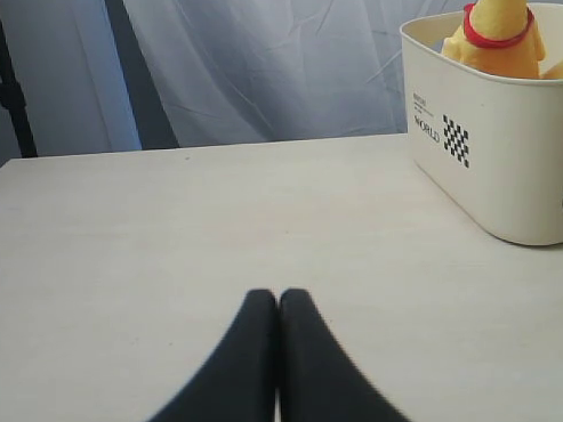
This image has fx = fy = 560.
<question>Is the spot at (x=315, y=413) nearer to the camera than the spot at (x=410, y=351), or the other way round?</question>
<answer>the spot at (x=315, y=413)</answer>
<question>Could you estimate how far the spot at (x=288, y=217) is from the camera, in inches? Roughly is fine.</question>
<answer>21 inches</answer>
<question>Of the spot at (x=0, y=130) and the spot at (x=115, y=365), which one is farther from the camera?</question>
<answer>the spot at (x=0, y=130)</answer>
<question>In this image, which is closer: the spot at (x=33, y=354) or the spot at (x=290, y=201)?</question>
<answer>the spot at (x=33, y=354)</answer>
